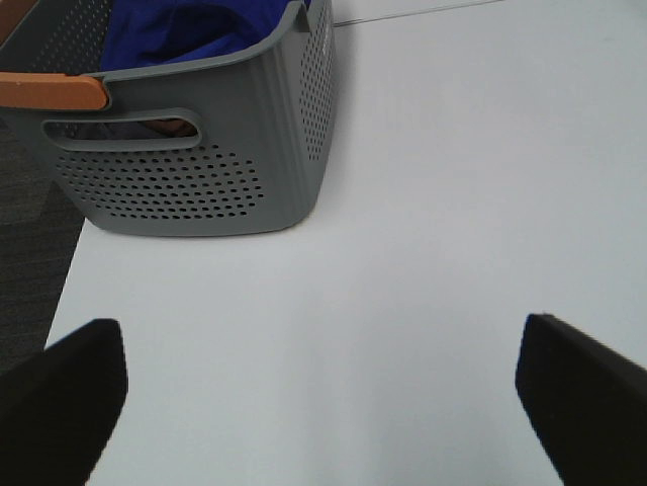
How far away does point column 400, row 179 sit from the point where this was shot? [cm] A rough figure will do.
49 cm.
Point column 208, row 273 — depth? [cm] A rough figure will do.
45 cm.
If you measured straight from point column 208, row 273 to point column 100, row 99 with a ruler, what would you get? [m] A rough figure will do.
0.18 m.
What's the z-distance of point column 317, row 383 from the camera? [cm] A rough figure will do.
37 cm.
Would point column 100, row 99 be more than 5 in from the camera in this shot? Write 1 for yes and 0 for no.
1
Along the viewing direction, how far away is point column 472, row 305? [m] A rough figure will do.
0.40 m.
